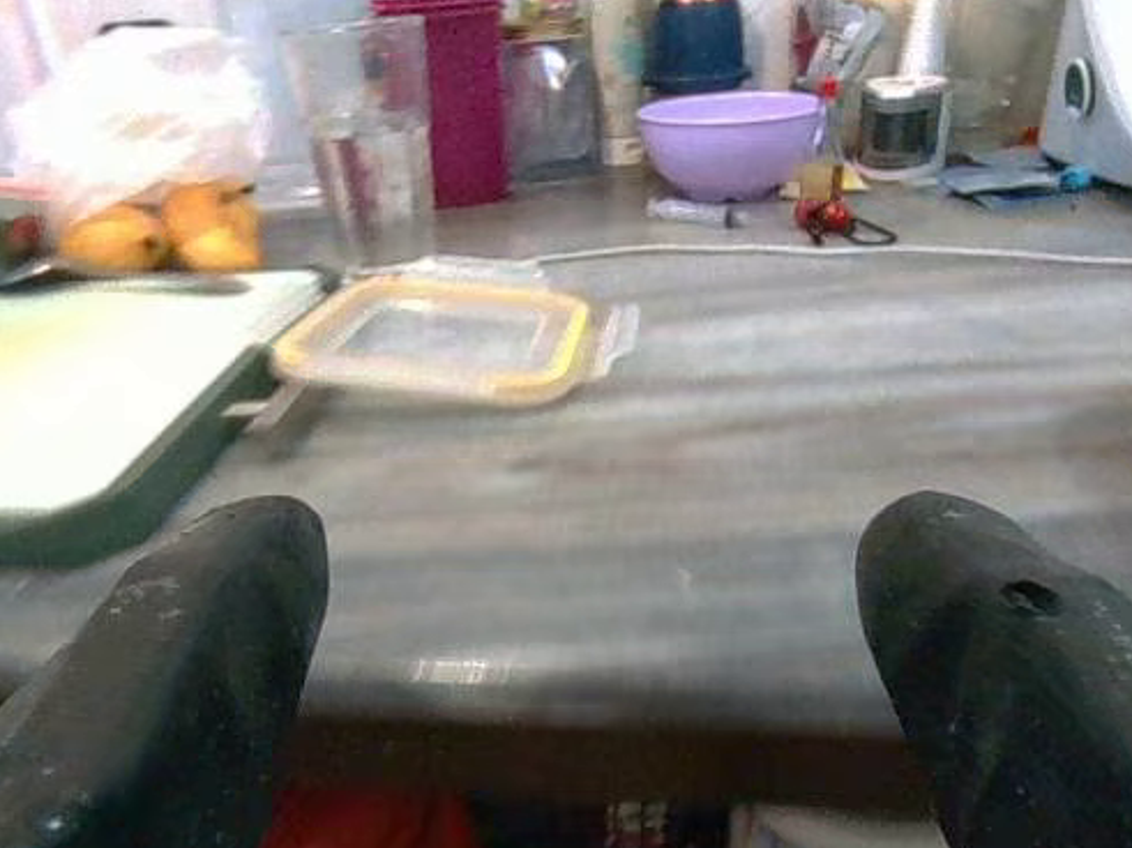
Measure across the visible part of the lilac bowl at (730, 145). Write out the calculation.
Real size ~ 12.0 cm
Edge pixels: (649, 152), (819, 139)
Size in the image = sqrt((819 - 649)**2 + (152 - 139)**2) = 170 px
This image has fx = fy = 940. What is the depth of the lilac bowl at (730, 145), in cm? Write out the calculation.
Distance from the camera = focal length * real size / size in the image = 940 * 12.0 / 170 = 66.4 cm
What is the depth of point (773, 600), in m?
0.274
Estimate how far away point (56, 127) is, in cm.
57.6
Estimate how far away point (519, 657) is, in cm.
26.2
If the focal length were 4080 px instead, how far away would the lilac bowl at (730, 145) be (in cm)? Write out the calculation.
Distance from the camera = focal length * real size / size in the image = 4080 * 12.0 / 170 = 288.0 cm
